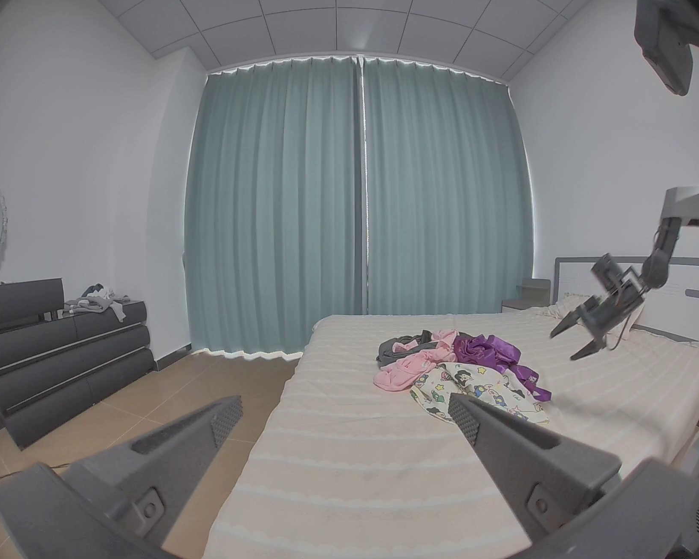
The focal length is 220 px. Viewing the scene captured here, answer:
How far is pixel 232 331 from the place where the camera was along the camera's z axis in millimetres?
1751

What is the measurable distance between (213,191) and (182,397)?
1624 millimetres

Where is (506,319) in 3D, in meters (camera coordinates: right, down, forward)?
(1.057, 0.256, 1.278)

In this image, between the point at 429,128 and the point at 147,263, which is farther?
the point at 429,128

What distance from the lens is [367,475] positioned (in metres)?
0.273

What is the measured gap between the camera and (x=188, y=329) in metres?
1.689

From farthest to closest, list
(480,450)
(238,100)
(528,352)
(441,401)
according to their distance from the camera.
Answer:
(238,100)
(528,352)
(441,401)
(480,450)

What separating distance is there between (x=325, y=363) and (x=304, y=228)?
4.069 feet

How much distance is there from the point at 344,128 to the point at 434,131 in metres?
0.810

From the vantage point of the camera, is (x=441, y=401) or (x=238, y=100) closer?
(x=441, y=401)

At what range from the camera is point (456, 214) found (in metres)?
1.743

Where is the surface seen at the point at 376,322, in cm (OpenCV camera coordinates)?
(16.6, 25.6, 130.5)

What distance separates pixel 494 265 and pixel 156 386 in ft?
9.358

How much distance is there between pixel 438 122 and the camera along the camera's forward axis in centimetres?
169.8

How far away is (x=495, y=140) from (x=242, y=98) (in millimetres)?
2449

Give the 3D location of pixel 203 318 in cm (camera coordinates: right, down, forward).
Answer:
(-130.6, 33.7, 171.5)

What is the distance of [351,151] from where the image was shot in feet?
5.514

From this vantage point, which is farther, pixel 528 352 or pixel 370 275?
pixel 370 275

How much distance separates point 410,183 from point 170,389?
92.35 inches

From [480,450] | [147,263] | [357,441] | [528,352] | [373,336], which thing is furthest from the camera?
[147,263]

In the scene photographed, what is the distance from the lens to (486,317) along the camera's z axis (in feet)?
4.536

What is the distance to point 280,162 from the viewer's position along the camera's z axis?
167.0 centimetres

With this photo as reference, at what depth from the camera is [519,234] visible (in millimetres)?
1797
